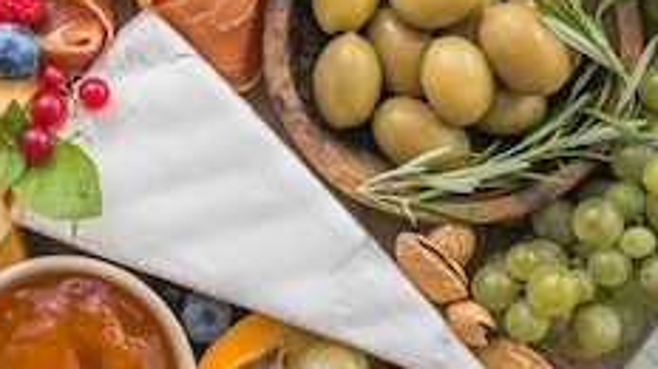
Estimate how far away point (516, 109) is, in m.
0.656
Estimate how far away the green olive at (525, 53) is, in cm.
64.4
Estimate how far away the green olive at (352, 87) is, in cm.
65.6
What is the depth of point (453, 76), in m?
0.645
